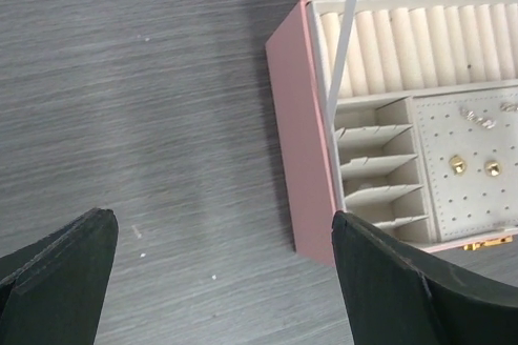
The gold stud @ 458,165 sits 0.200 m from the gripper's fingertips.
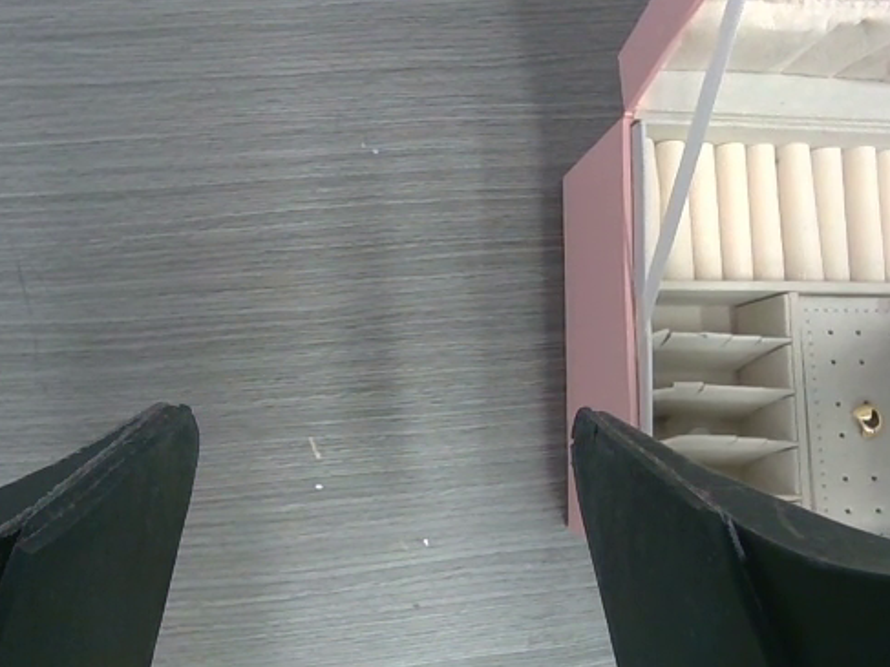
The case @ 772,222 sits 0.219 m from the gripper's fingertips.
